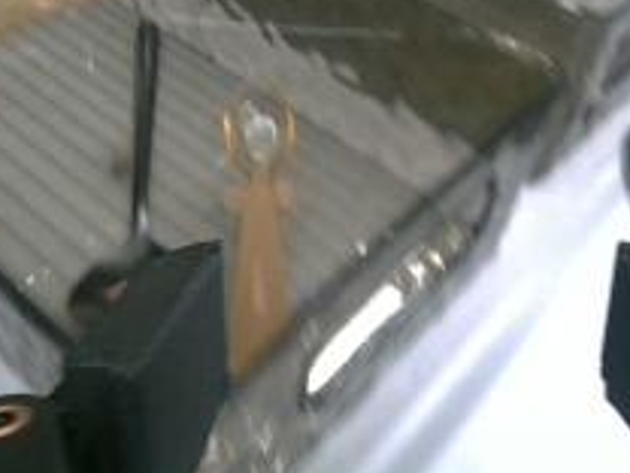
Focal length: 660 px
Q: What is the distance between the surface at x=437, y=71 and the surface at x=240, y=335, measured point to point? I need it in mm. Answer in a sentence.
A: The direct distance between the surface at x=437, y=71 and the surface at x=240, y=335 works out to 110 mm.
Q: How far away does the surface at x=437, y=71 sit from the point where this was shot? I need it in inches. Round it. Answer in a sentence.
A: Along the camera's viewing axis, the surface at x=437, y=71 is 9 in out.
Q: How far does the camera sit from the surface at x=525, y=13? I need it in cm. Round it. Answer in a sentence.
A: The surface at x=525, y=13 sits 22 cm from the camera.
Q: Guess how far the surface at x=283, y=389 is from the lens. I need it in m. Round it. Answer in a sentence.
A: The surface at x=283, y=389 sits 0.14 m from the camera.
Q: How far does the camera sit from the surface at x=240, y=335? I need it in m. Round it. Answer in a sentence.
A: The surface at x=240, y=335 is at a depth of 0.21 m.
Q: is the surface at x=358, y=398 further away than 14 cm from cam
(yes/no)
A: yes
